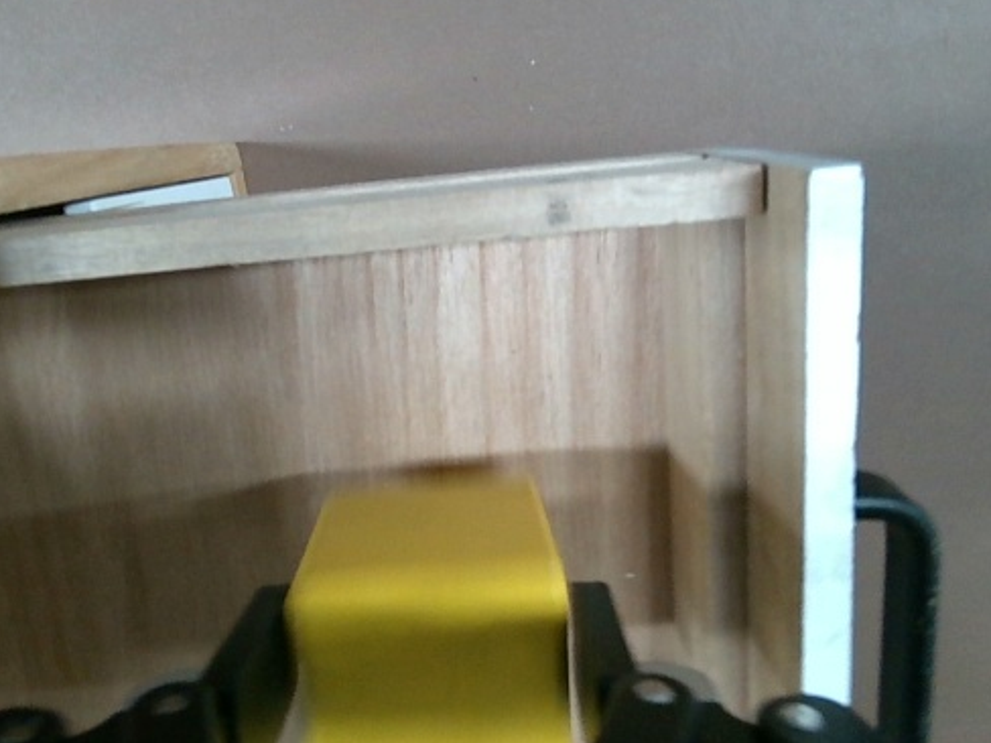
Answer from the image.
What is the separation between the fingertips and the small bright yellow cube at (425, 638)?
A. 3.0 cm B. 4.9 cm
A.
